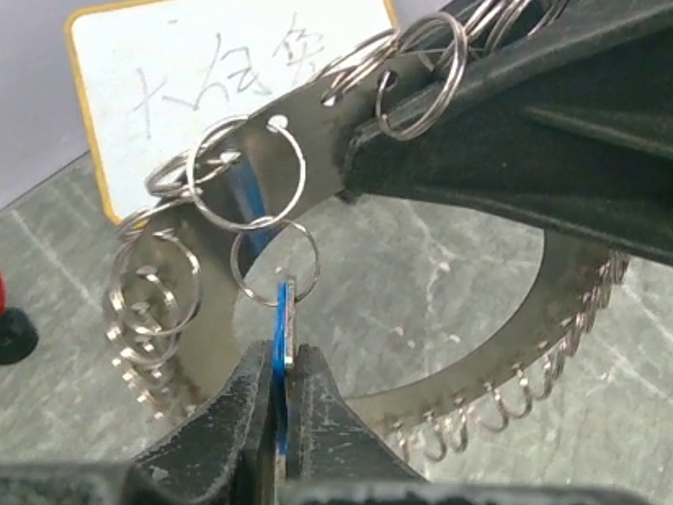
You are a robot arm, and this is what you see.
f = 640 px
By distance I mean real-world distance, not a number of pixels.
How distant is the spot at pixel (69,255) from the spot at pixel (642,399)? It comes to 459 millimetres.
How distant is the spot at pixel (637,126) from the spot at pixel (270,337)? It comes to 372 millimetres.
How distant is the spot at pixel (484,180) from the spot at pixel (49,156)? It comes to 625 millimetres.
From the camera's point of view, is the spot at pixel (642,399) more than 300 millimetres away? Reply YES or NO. YES
